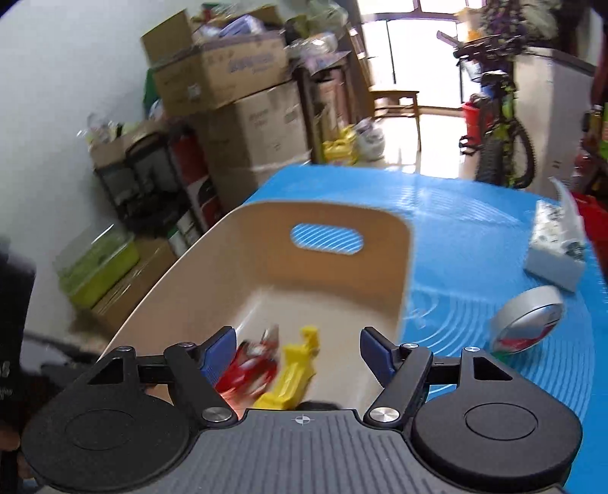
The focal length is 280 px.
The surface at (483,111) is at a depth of 46.4 inches.
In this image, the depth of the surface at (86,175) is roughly 35.7 inches.
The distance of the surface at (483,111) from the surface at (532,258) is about 56.6 inches.
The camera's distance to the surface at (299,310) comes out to 13.2 inches.
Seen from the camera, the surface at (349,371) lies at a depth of 10.4 inches.
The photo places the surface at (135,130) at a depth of 30.7 inches.
